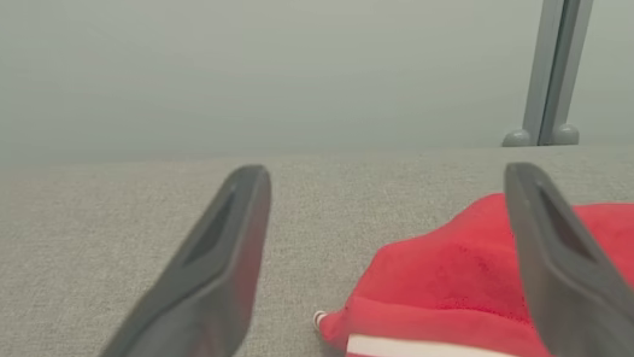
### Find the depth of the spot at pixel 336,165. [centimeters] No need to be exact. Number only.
47

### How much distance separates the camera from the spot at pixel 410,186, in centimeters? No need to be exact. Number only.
43

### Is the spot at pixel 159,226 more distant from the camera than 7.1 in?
yep

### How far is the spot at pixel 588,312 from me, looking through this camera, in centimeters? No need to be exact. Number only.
7

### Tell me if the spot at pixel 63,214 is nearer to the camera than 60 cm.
yep

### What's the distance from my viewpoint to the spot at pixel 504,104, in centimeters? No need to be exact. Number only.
77

